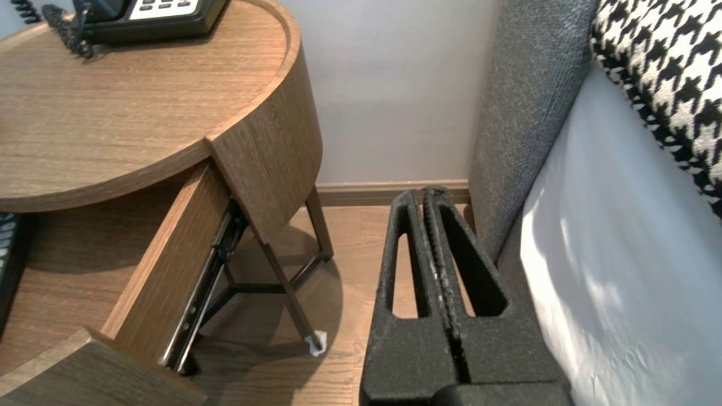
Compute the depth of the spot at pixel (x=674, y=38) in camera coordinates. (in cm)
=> 20.3 centimetres
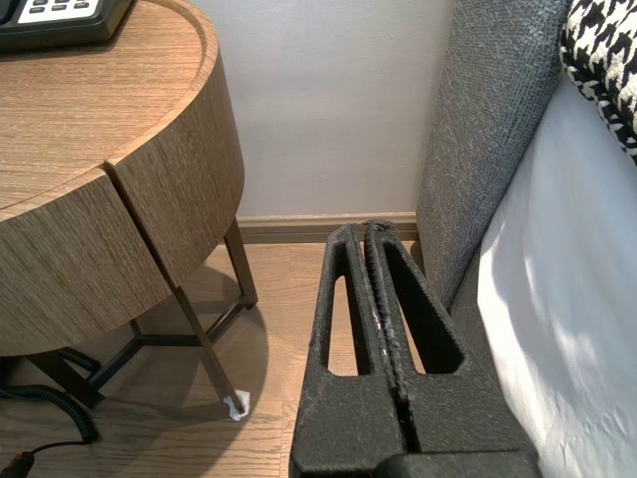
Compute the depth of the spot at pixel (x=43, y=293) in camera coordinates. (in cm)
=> 31.1 centimetres
